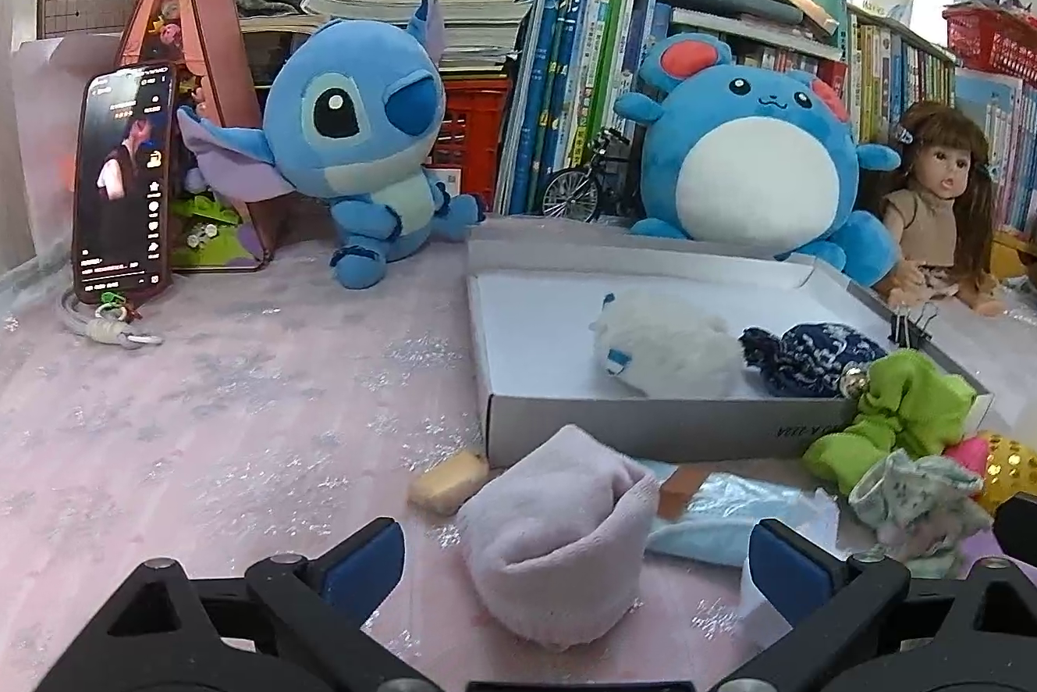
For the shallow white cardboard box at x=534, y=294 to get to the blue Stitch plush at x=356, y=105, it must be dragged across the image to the left.
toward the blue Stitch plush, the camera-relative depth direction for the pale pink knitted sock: farther
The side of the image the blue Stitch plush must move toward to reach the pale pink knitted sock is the right.
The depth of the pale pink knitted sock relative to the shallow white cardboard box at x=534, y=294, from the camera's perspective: closer.
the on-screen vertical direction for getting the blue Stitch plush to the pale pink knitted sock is down
